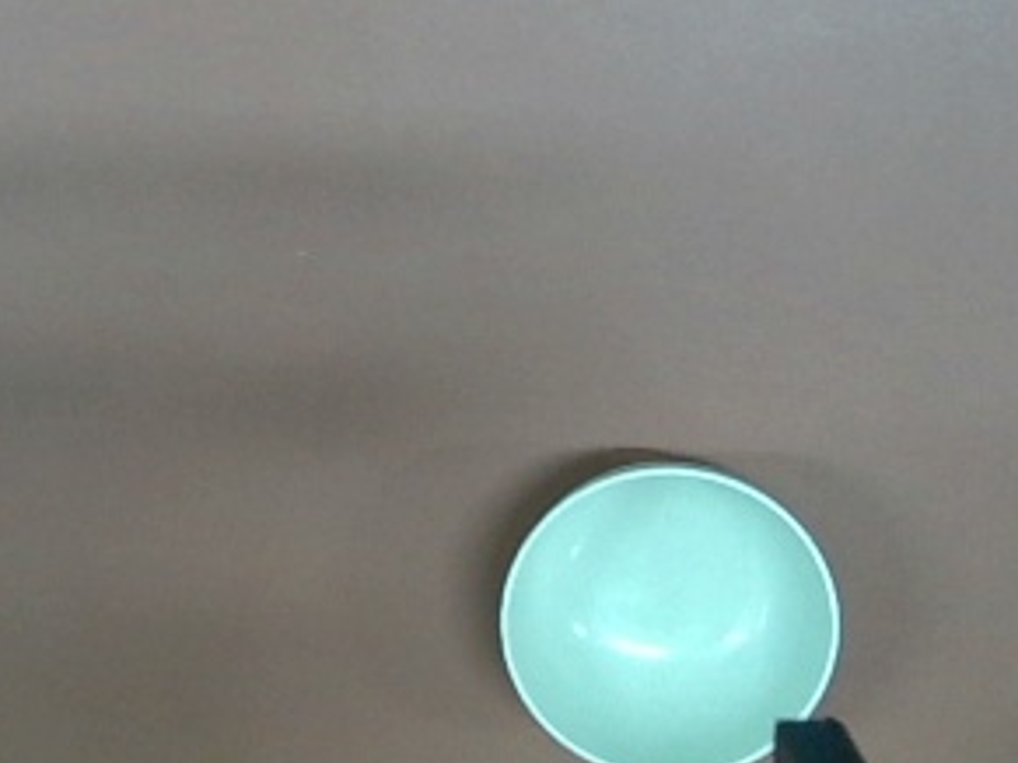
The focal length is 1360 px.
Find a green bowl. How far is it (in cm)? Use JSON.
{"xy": [666, 607], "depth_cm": 58.9}
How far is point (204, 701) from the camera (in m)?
0.62
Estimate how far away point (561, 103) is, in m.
0.56
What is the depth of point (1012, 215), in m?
0.55
